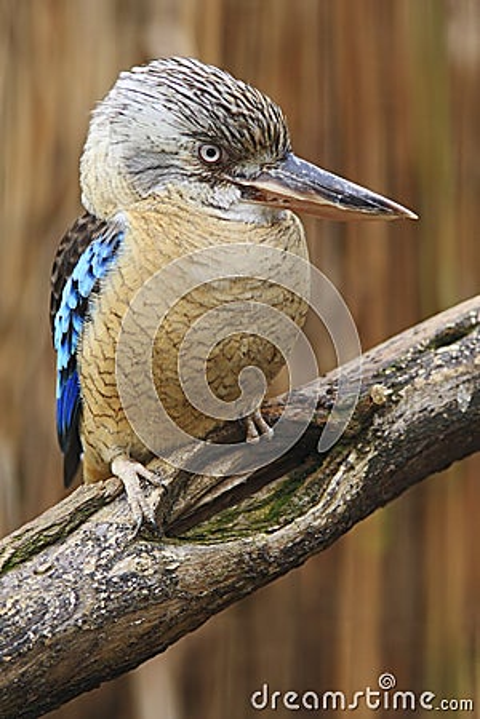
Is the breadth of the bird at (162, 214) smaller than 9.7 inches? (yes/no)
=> Yes.
